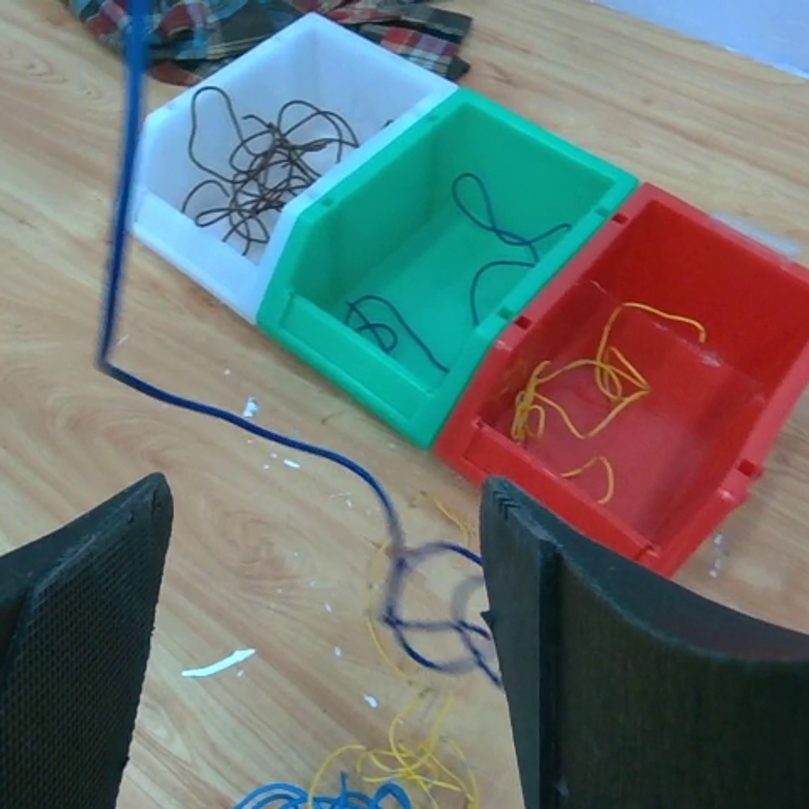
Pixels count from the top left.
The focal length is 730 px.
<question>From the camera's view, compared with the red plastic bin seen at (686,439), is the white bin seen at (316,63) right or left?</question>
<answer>left</answer>
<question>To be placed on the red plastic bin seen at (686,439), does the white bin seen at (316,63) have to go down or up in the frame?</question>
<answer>down</answer>
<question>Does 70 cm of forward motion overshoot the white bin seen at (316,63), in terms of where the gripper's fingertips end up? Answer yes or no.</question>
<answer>Yes</answer>
